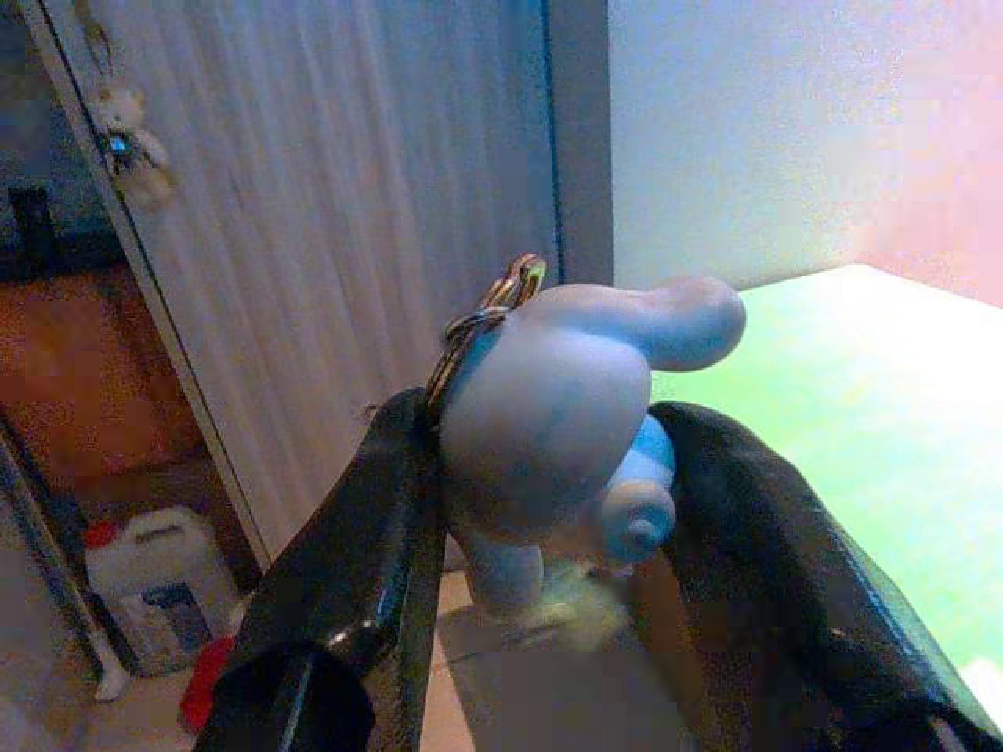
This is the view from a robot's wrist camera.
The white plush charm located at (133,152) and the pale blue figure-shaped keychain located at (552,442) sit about 770 mm from each other.
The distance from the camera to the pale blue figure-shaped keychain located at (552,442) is 77 mm.
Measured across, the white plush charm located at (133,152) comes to 53 mm.
